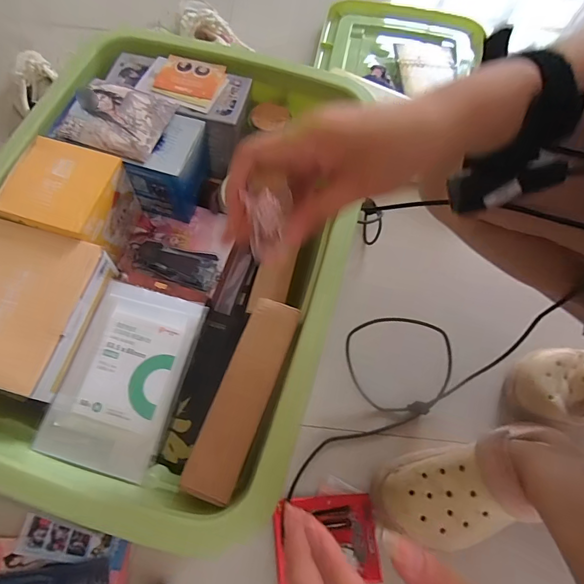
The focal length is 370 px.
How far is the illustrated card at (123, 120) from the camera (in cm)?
37.9
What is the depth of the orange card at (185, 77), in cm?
41.0
